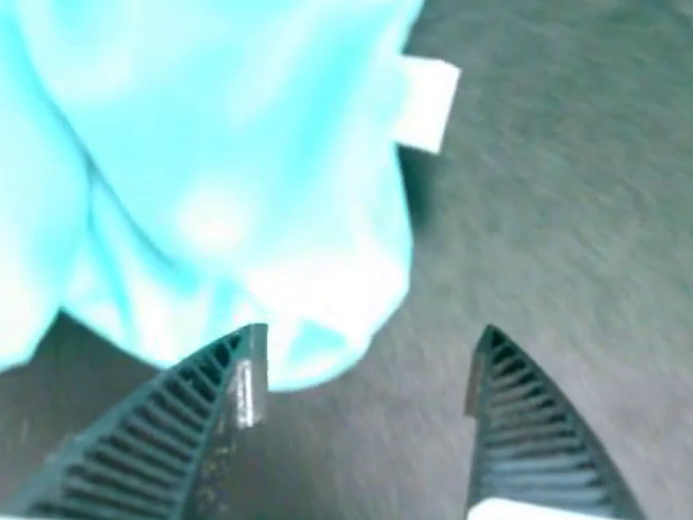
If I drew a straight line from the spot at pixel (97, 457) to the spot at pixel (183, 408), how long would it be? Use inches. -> 0.6 in
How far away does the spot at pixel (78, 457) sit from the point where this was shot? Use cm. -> 8.4 cm
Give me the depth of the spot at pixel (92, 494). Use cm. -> 8.0 cm
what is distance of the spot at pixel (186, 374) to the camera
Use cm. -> 10.9 cm
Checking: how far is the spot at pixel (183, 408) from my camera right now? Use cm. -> 9.9 cm
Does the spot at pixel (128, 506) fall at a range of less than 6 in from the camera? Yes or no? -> yes
